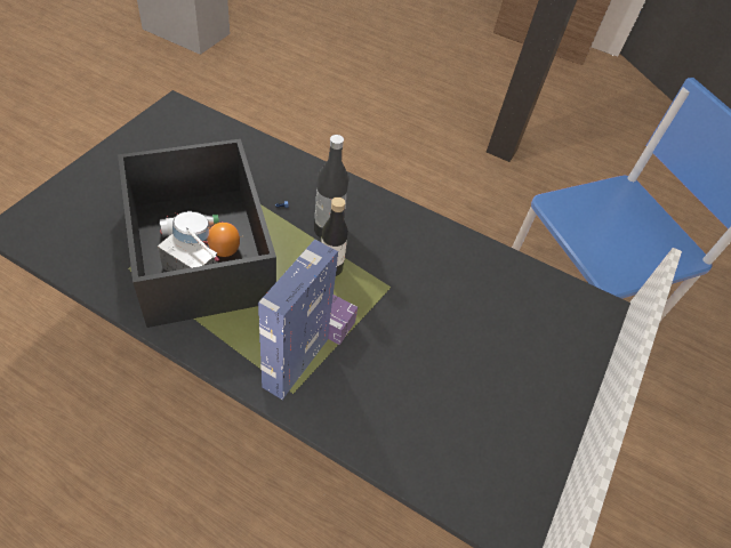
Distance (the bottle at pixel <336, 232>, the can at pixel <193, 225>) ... 0.34 metres
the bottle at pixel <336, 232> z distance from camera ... 1.38 metres
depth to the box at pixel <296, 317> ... 1.10 metres
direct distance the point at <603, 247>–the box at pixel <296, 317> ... 1.20 metres
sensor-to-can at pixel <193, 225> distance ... 1.40 metres
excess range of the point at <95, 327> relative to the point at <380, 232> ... 0.44 metres
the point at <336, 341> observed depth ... 1.38 metres
